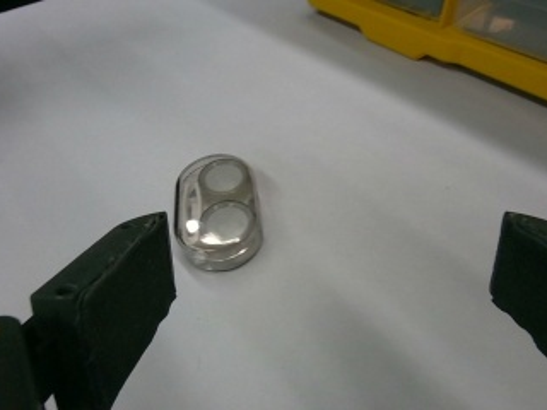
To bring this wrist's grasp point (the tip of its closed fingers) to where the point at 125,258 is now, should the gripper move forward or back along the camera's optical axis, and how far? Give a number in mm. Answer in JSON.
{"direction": "back", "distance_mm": 39}

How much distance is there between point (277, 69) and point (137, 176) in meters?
0.131

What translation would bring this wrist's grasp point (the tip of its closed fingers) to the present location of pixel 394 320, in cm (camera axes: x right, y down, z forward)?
(3.3, 4.1, 3.8)

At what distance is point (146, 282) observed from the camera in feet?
0.260

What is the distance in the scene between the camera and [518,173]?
19.0 centimetres

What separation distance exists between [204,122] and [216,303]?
128mm

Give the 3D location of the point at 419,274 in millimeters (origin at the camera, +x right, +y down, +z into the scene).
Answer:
(65, 31, 161)

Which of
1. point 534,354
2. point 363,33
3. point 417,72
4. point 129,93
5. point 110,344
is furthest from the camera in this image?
point 363,33

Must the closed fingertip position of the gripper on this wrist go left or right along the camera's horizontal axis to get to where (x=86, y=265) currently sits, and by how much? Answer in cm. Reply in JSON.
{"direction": "left", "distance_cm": 5.1}

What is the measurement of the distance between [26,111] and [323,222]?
233mm

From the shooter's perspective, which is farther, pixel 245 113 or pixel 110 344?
pixel 245 113

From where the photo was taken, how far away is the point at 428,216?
18.0 cm

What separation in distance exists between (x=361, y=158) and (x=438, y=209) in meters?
0.052

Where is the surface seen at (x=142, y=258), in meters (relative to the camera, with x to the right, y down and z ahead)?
(-0.027, 0.011, 0.078)

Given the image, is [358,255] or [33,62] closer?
[358,255]

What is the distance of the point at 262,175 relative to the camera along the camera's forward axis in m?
0.210

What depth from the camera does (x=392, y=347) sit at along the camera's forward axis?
143mm

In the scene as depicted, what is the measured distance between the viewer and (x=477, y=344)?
13.9 centimetres

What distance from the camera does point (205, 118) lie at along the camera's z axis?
249 mm

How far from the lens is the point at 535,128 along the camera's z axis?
0.687 feet

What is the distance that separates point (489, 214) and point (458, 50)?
12.6cm

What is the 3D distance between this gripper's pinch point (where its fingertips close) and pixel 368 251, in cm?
6.8

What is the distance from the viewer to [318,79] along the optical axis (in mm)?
264

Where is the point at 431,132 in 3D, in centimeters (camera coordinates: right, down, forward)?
(9.5, -4.4, 21.7)

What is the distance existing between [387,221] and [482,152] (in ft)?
0.247

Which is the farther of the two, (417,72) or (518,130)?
(417,72)

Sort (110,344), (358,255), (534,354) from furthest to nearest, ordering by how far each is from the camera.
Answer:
(358,255) > (534,354) > (110,344)
